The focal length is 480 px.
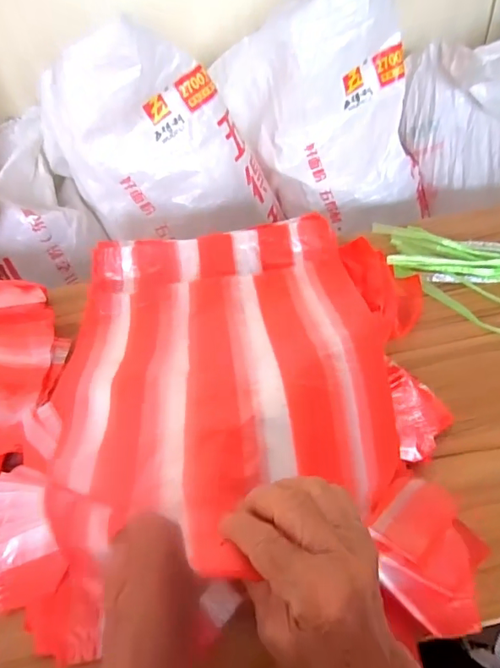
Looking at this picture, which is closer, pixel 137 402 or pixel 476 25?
pixel 137 402

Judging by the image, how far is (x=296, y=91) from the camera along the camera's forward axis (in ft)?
2.542

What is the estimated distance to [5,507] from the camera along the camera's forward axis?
1.374ft

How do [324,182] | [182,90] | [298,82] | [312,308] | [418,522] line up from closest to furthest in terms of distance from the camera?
[418,522] < [312,308] < [182,90] < [298,82] < [324,182]

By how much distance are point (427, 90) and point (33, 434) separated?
0.834 meters

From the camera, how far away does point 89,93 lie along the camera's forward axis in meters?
0.639

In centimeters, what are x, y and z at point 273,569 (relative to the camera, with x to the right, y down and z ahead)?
(1.2, 12.2, 25.1)

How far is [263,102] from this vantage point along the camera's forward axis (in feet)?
2.584

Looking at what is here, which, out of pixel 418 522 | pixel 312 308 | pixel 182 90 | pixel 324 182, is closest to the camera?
pixel 418 522

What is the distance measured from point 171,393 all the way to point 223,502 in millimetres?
122

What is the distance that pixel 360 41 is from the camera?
2.405 ft

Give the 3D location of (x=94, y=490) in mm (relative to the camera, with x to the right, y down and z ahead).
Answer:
(-111, 111, 342)

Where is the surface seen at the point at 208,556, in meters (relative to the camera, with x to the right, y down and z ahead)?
(-0.023, 0.124, 0.269)

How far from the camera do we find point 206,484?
314 mm

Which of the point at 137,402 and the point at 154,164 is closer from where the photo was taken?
the point at 137,402

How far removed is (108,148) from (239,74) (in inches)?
9.69

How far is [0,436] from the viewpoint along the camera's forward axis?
0.469 metres

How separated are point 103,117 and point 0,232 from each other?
9.64 inches

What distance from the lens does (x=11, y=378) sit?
1.682 ft

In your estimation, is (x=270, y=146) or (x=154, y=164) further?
(x=270, y=146)

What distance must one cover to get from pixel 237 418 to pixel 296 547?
0.123 metres

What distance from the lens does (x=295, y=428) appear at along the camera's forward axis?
1.204ft

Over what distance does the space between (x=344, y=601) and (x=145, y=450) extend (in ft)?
0.569
